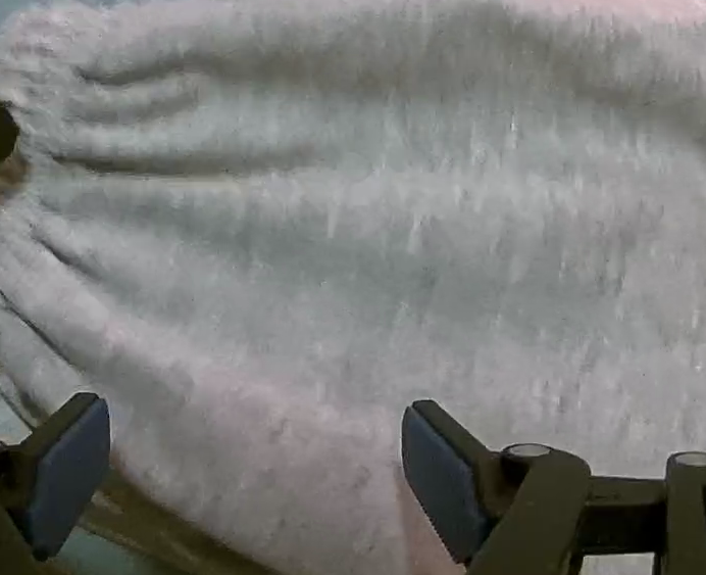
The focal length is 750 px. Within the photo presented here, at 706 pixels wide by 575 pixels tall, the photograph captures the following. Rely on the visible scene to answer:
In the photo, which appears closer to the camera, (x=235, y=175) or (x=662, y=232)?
(x=235, y=175)

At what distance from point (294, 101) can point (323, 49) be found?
1.25 inches

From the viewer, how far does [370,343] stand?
17.4 centimetres

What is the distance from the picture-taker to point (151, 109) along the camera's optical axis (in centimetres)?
18.7

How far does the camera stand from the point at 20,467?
0.090 meters

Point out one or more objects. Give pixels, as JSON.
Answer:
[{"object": "shorts", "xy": [436, 231]}]

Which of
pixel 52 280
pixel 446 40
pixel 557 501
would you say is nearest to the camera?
pixel 557 501

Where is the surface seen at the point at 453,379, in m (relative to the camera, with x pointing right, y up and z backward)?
(0.023, -0.021, -0.174)

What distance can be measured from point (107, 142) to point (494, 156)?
115 millimetres

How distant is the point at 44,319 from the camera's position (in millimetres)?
170

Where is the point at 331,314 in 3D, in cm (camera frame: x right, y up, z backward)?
(-0.5, -0.6, -17.6)

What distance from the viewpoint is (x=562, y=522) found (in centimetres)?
8.0

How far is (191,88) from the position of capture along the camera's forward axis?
189 millimetres

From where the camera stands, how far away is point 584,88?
22.9 centimetres

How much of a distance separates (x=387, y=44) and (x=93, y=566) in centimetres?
17.7

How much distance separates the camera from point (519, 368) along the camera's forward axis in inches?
7.01

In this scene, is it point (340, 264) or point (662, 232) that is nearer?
point (340, 264)

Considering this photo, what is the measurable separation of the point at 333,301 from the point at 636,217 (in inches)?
4.33
